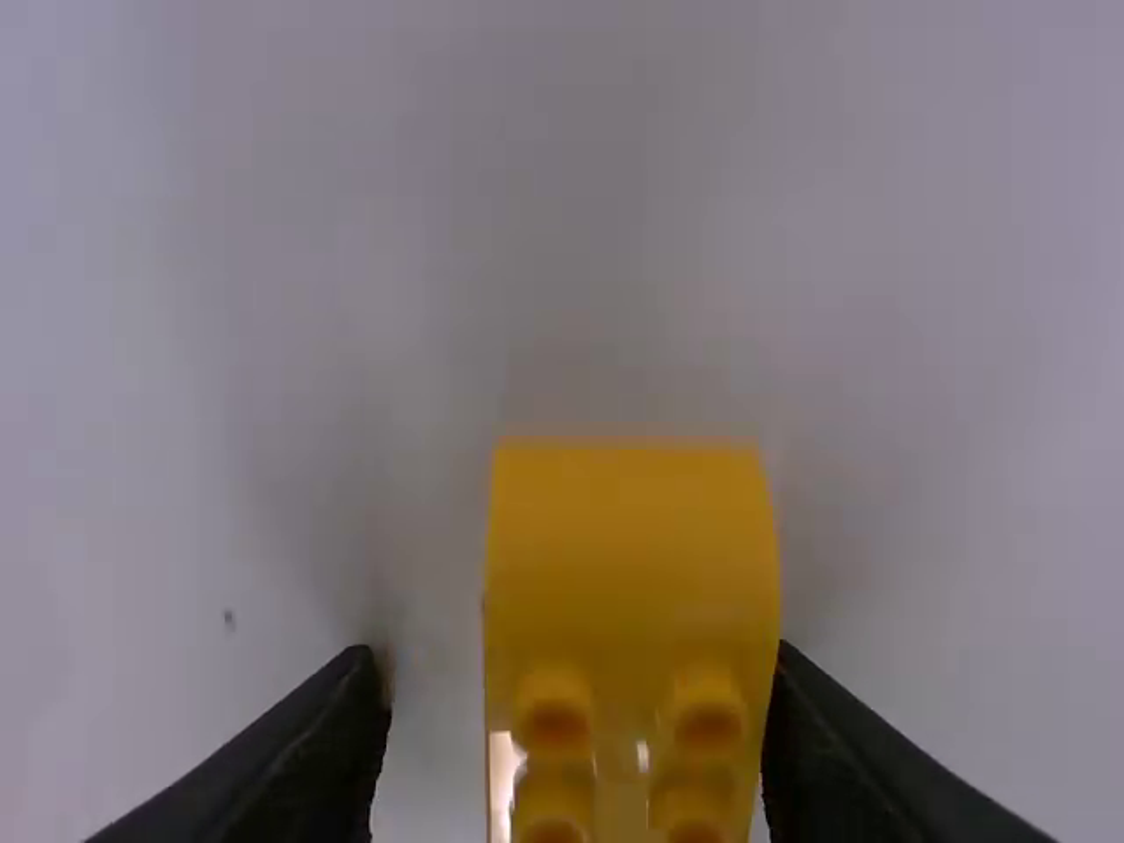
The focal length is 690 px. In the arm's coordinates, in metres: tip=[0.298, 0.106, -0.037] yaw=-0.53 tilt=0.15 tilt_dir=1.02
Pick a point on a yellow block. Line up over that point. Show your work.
Yellow block: at (633, 547)
Spot straight below the gripper: (569, 682)
Gap right in the picture ≈ 0.007 m
Gap up in the picture ≈ 0.028 m
Picture right, in the arm's axes = (cos(yaw), sin(yaw)) = (cos(-0.53), sin(-0.53)) = (0.863, -0.506)
Picture up, in the arm's axes = (-sin(yaw), cos(yaw)) = (0.506, 0.863)
Move = gap right × picture right + gap up × picture up = 0.007 × (0.863, -0.506) + 0.028 × (0.506, 0.863) = (0.020, 0.021) m
Goal = tip + move = (0.298, 0.106) + (0.020, 0.021) = (0.318, 0.127) m
Distance to move = √(0.020² + 0.021²) = 0.029 m
Already lined up (within 0.02 m)? 0.029 ≥ 0.02, so no
